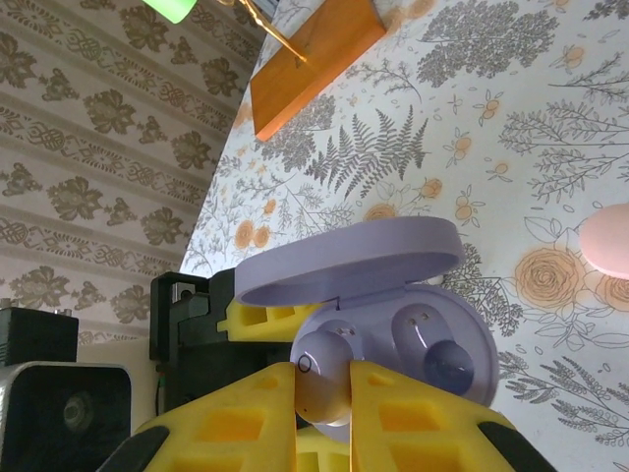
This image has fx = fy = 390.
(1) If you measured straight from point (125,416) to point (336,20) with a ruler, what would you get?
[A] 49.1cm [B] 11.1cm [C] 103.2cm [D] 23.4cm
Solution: A
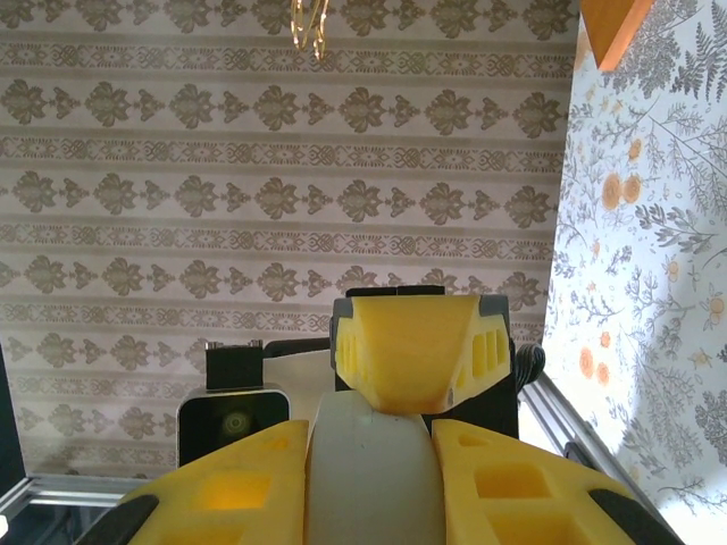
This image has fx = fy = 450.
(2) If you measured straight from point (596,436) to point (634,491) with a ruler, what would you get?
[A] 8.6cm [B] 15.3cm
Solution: A
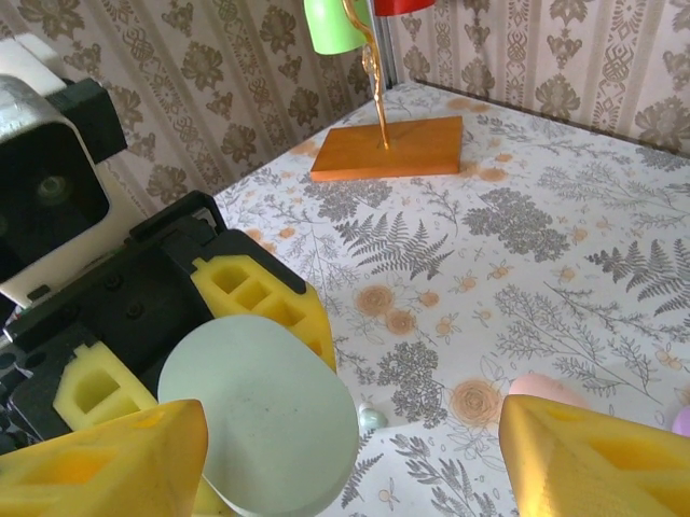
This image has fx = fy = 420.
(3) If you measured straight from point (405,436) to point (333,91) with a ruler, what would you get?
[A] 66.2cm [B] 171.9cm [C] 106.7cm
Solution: A
